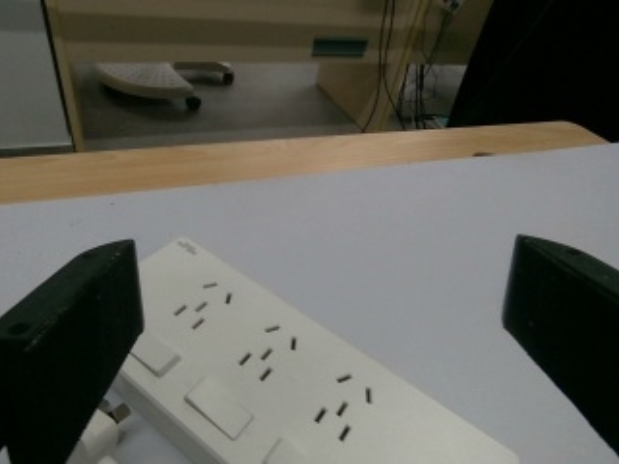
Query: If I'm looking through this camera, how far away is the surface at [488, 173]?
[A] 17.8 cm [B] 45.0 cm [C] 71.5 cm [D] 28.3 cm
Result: [B]
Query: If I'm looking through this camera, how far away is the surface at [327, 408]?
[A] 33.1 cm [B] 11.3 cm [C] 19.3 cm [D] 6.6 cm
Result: [C]
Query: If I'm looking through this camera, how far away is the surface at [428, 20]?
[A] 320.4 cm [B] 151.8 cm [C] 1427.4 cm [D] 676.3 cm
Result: [B]
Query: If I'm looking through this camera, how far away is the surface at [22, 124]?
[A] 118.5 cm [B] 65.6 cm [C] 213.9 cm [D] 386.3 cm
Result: [A]
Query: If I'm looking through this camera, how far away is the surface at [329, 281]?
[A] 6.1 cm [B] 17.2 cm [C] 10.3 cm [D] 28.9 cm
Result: [D]
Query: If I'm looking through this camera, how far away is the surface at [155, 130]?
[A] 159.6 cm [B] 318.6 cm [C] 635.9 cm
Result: [A]
